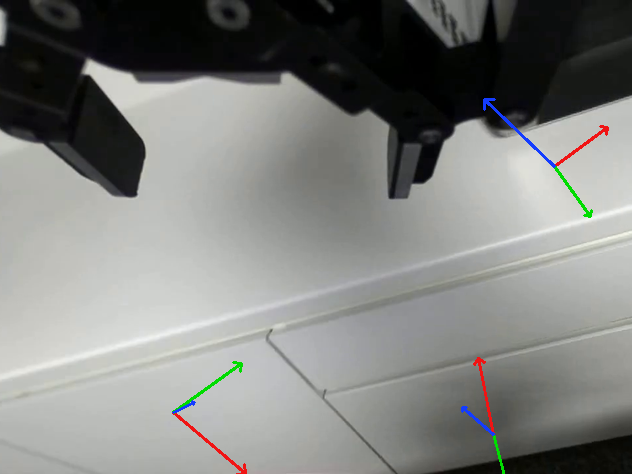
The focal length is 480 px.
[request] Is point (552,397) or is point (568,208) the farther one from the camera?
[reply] point (552,397)
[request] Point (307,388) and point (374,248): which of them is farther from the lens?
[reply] point (307,388)
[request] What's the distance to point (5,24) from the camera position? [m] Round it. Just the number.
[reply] 0.09
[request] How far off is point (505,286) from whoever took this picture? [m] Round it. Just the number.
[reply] 0.52
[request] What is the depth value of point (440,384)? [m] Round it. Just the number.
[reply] 0.71
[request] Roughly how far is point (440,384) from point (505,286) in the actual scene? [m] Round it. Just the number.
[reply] 0.26
